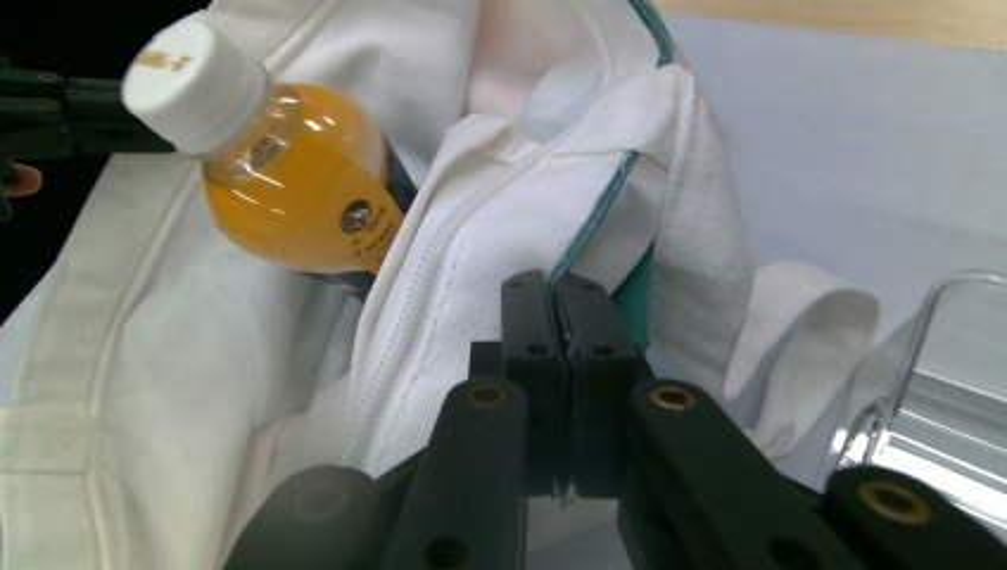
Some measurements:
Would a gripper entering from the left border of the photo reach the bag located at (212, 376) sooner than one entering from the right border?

Yes.

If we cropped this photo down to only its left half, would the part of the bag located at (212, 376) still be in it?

Yes.

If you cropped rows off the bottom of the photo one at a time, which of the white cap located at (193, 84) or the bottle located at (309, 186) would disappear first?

The bottle.

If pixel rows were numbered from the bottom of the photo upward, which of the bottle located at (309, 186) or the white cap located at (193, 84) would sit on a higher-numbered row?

The white cap.

